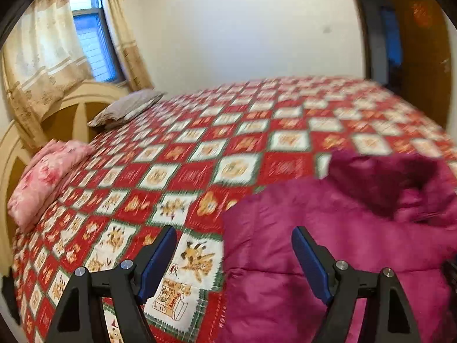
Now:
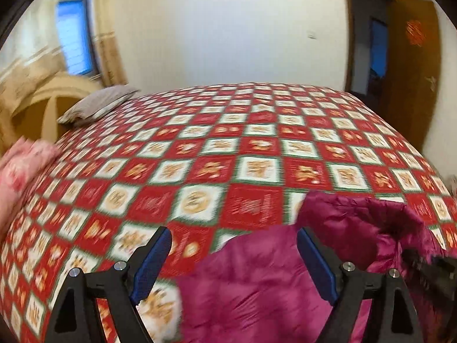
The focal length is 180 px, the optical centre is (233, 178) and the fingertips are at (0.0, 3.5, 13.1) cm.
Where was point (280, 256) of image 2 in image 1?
[314, 199]
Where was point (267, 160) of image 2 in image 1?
[296, 134]
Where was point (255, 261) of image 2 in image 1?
[293, 203]
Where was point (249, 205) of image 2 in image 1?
[283, 167]
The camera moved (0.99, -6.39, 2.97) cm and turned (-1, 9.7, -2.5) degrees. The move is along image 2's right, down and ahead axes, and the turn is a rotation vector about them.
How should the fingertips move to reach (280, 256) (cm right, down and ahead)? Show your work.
Same point in image 1: (314, 199)
Lens distortion: too large to triangulate
Estimated depth ~ 18.0 cm
Right of the camera ~ 5.2 cm
Down from the camera ~ 8.6 cm
Offset = (right, down, depth) - fingertips = (5.2, 8.6, 18.0) - (0.0, 3.5, 13.1) = (5.2, 5.1, 4.9) cm
Between the fingers? no
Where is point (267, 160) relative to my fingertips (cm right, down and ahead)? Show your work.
Same point in image 1: (296, 134)
Lens distortion: too large to triangulate
Estimated depth ~ 36.4 cm
Right of the camera = (x - centre x) * depth / focal length = (267 - 233) * 36.4 / 180 = 6.9 cm
Down from the camera = (y - centre y) * depth / focal length = (160 - 178) * 36.4 / 180 = -3.6 cm
Offset = (right, down, depth) - fingertips = (6.9, -3.6, 36.4) - (0.0, 3.5, 13.1) = (6.9, -7.1, 23.3) cm
Between the fingers? no
